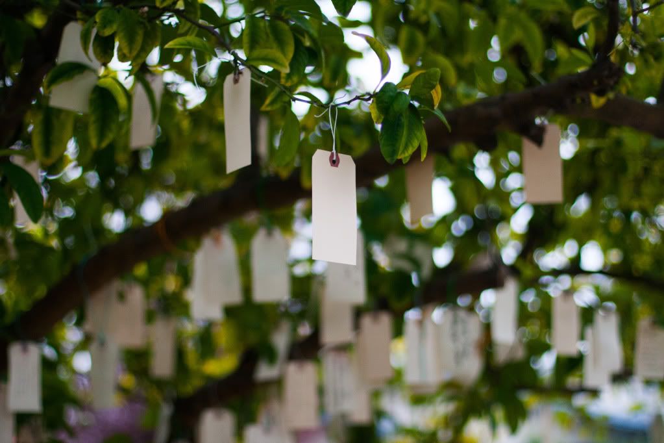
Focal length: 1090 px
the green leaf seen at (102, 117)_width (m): 0.04
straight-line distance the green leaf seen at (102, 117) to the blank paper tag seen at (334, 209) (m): 0.34
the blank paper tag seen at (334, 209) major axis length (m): 0.12
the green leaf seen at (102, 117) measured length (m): 0.07
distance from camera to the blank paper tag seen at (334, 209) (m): 1.14
